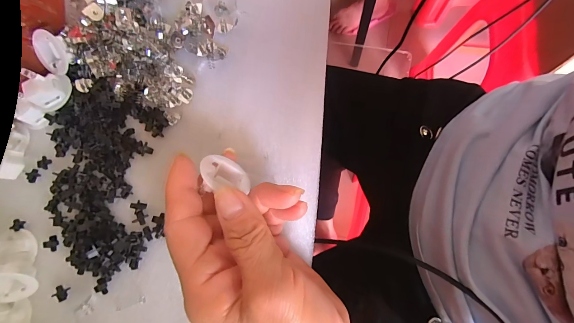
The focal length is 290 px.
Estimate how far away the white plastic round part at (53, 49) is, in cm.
22.4
